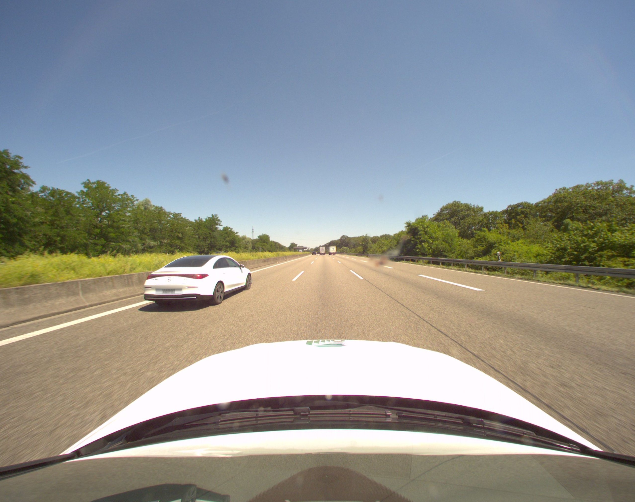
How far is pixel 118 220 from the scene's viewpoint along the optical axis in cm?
3555

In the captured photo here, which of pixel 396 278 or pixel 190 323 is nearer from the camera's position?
pixel 190 323

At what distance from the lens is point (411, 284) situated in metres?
10.4

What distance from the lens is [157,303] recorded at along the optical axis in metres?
4.65

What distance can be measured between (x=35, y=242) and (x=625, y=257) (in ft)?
169

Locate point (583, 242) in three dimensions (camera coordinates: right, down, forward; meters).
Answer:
(15.98, -0.52, 14.07)

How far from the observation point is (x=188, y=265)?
6.04 m

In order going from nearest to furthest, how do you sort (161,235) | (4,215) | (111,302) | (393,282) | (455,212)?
(111,302) < (393,282) < (4,215) < (161,235) < (455,212)

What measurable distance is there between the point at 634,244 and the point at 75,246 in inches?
1937

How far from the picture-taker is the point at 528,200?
51301mm

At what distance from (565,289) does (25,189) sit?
45.9m

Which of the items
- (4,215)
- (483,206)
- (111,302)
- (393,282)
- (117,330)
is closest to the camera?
(111,302)

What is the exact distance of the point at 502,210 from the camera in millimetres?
62001

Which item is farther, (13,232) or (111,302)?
(13,232)

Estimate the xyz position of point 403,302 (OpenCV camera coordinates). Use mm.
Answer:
(2525, 1474, 6990)

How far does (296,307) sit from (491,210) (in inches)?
2803

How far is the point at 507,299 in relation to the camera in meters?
7.08

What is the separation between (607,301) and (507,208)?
69.3m

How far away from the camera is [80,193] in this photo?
119ft

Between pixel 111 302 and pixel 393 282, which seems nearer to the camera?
pixel 111 302

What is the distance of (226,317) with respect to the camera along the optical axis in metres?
5.72

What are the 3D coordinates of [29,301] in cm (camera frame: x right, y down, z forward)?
(-693, 121, 596)

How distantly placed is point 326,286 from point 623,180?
60167 mm
